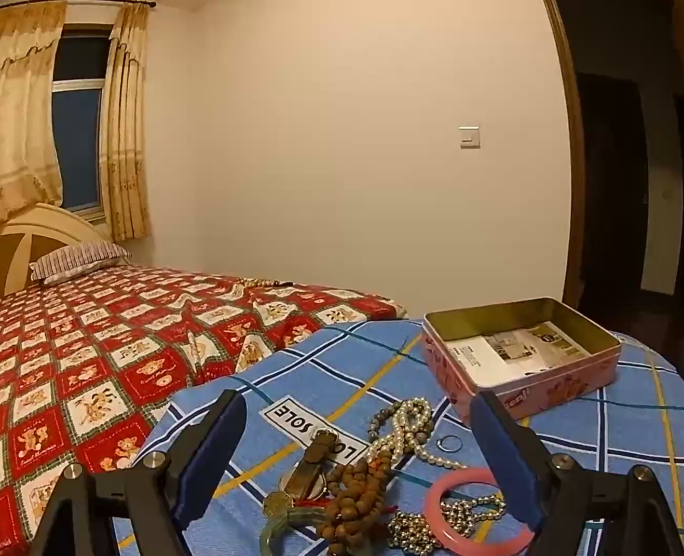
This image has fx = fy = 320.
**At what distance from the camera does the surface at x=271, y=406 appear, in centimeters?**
about 26.9 cm

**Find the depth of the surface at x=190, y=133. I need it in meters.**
about 2.093 m

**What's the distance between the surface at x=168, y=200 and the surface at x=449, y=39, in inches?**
about 81.4 in

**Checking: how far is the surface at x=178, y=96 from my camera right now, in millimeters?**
about 1932 mm

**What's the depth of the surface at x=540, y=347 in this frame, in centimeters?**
about 33.8 cm

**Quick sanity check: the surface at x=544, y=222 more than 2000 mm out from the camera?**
nope

